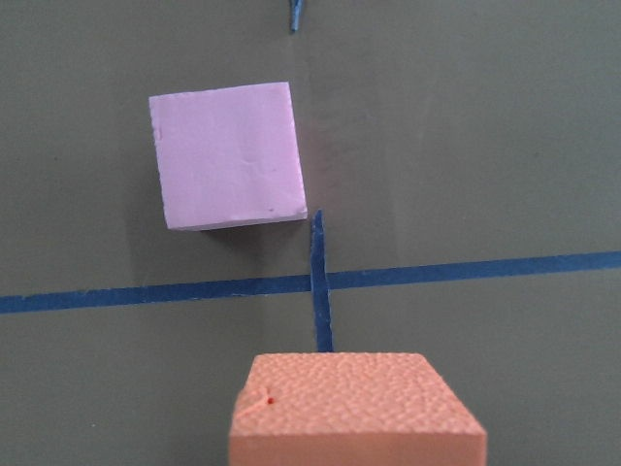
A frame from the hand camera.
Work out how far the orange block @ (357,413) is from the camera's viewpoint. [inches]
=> It's about 4.0 inches away.
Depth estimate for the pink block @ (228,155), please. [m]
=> About 0.198 metres.
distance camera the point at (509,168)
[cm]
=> About 26.1 centimetres.
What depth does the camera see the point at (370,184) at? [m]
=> I'd say 0.259 metres.
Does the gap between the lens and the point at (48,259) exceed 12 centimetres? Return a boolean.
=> true
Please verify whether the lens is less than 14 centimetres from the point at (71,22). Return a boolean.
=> false
